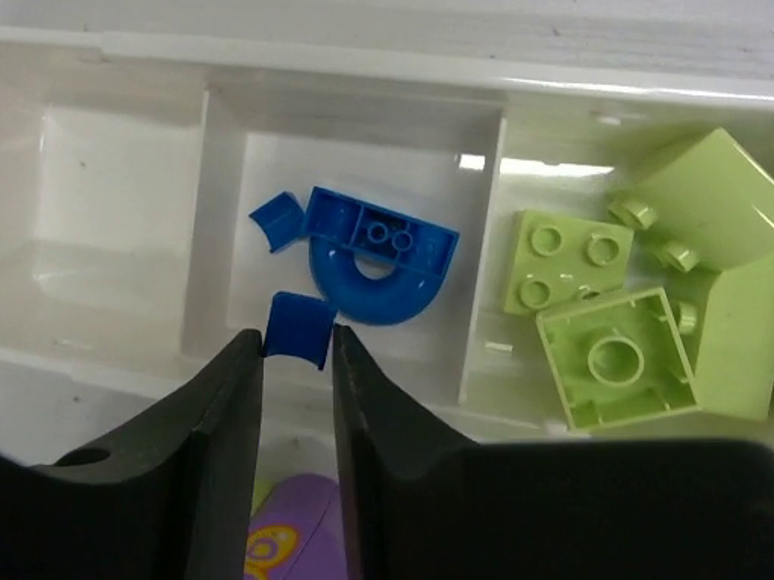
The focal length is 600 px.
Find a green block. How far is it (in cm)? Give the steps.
Location: (612, 346)
Opposite edges: (601, 295), (632, 421)
Size in the image = sqrt((632 - 601)**2 + (421 - 295)**2) = 130 px
Physical size ~ 3.3 cm
Distance = focal length * physical size / size in the image = 600 * 3.3 / 130 = 15.2 cm
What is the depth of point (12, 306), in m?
0.232
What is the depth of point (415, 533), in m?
0.049
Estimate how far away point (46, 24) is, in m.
0.234
